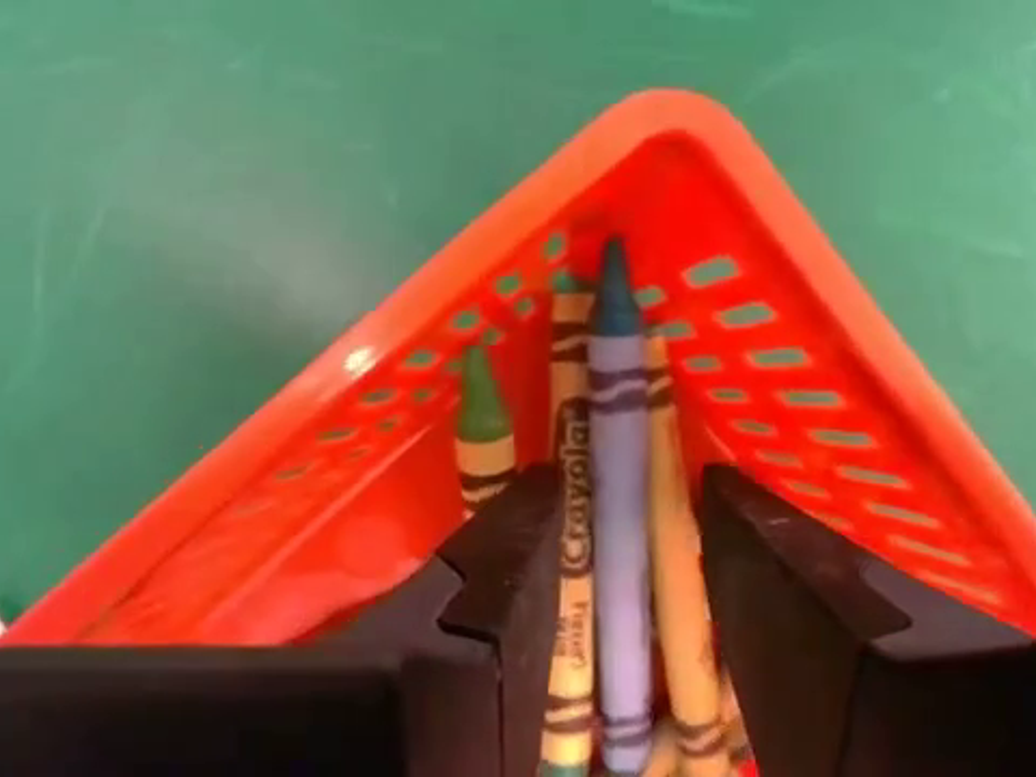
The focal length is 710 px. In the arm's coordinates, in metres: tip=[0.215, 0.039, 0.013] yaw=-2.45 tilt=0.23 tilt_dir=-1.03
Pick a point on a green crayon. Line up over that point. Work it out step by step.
Green crayon: pixel (480, 432)
Where the gripper would land: (646, 503)
Offset right in the picture ≈ -0.025 m
Offset up in the picture ≈ 0.012 m
Picture right, in the arm's axes = (cos(yaw), sin(yaw)) = (cos(-2.45), sin(-2.45)) = (-0.770, -0.638)
Picture up, in the arm's axes = (-sin(yaw), cos(yaw)) = (0.638, -0.770)
Move = offset right * picture right + offset up * picture up = -0.025 * (-0.770, -0.638) + 0.012 * (0.638, -0.770) = (0.027, 0.007) m
Goal = tip + move = (0.215, 0.039) + (0.027, 0.007) = (0.242, 0.046) m
Distance to move = sqrt(0.027^2 + 0.007^2) = 0.028 m
Lined up before moving (within 0.02 m)? 0.028 >= 0.02, so no
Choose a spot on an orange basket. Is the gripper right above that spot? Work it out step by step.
Orange basket: pixel (799, 411)
Where the gripper would land: (646, 503)
Offset right in the picture ≈ 0.020 m
Offset up in the picture ≈ 0.016 m
Picture right, in the arm's axes = (cos(yaw), sin(yaw)) = (cos(-2.45), sin(-2.45)) = (-0.770, -0.638)
Picture up, in the arm's axes = (-sin(yaw), cos(yaw)) = (0.638, -0.770)
Move = offset right * picture right + offset up * picture up = 0.020 * (-0.770, -0.638) + 0.016 * (0.638, -0.770) = (-0.005, -0.025) m
Goal = tip + move = (0.215, 0.039) + (-0.005, -0.025) = (0.210, 0.014) m
Distance to move = sqrt((-0.005)^2 + (-0.025)^2) = 0.025 m
Lined up (within 0.02 m)? 0.025 >= 0.02, so no
